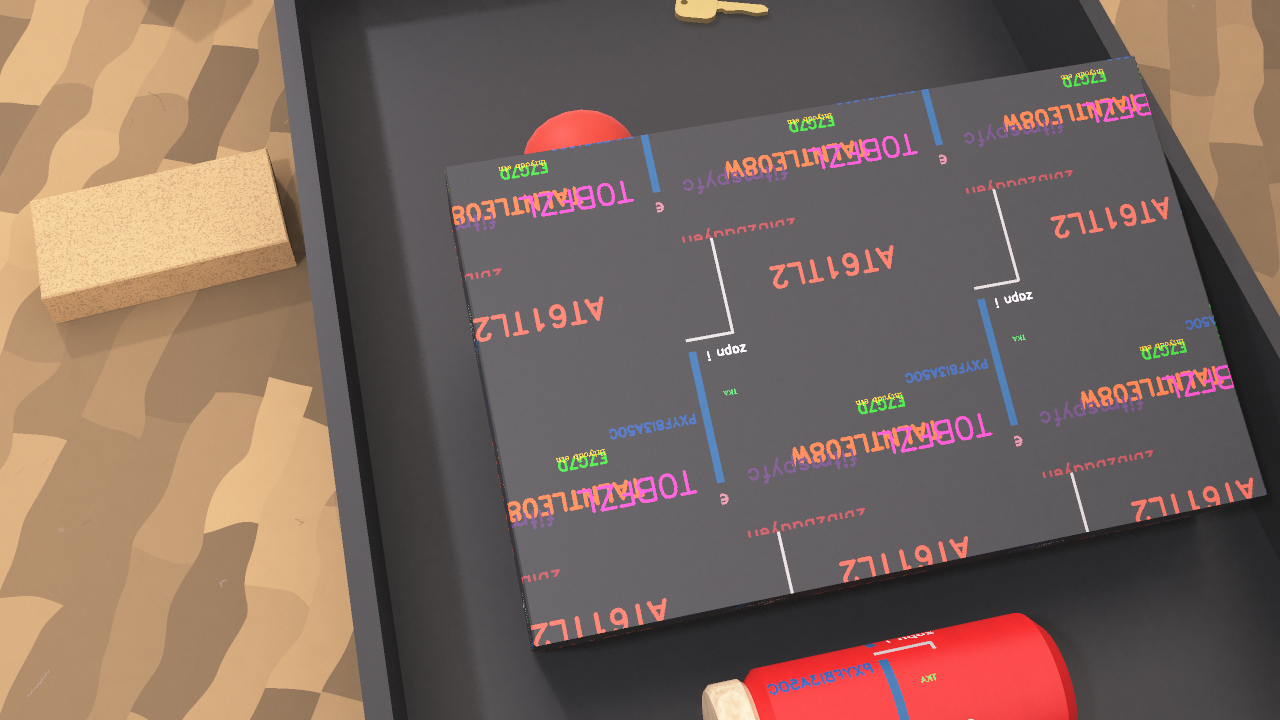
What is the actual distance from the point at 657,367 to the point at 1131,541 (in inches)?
9.12

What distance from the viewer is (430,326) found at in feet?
2.286

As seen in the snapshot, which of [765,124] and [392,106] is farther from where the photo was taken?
[392,106]

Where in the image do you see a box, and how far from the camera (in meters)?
[840, 347], 0.583 meters

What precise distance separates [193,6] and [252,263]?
0.655ft

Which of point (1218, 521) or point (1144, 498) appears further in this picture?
point (1218, 521)

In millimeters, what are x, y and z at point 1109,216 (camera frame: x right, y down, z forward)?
(196, -60, 607)

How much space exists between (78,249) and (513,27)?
26.4 centimetres

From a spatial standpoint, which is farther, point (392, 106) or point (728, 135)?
point (392, 106)

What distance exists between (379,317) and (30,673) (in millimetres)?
220

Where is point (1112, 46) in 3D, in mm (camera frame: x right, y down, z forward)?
(229, -152, 705)

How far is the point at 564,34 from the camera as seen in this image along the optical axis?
2.645ft

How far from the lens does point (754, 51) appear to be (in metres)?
0.801

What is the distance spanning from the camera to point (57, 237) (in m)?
0.700

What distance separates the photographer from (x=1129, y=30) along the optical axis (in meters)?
0.817

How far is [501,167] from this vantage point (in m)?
0.588

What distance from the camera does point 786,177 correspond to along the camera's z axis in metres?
0.598

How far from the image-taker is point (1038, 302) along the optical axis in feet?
1.952
